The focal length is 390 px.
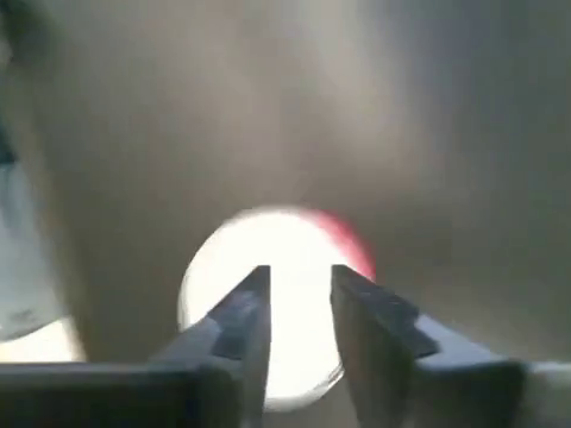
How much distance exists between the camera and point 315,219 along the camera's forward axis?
0.205 meters

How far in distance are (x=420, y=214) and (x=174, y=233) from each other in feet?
0.449

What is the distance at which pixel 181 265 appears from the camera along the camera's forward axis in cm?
22.7

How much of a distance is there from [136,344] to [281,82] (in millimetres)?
181

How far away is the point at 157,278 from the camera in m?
0.232

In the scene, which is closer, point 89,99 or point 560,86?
point 560,86

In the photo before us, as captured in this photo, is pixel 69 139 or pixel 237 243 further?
pixel 69 139

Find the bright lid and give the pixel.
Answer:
[278, 321]

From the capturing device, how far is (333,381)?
0.204 meters

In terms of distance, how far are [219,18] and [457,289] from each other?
0.189 meters

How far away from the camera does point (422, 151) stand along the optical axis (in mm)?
189

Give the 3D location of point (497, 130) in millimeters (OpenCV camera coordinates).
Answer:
(96, -38, 180)

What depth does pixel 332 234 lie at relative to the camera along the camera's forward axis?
0.665 feet

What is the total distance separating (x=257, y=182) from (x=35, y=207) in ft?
0.544

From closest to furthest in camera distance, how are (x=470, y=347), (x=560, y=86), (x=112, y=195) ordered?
1. (x=470, y=347)
2. (x=560, y=86)
3. (x=112, y=195)

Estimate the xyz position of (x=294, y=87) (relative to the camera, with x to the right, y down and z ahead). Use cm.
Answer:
(0.4, -6.7, 20.4)

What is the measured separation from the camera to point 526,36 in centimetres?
17.3

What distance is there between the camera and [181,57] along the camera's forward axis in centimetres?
22.0
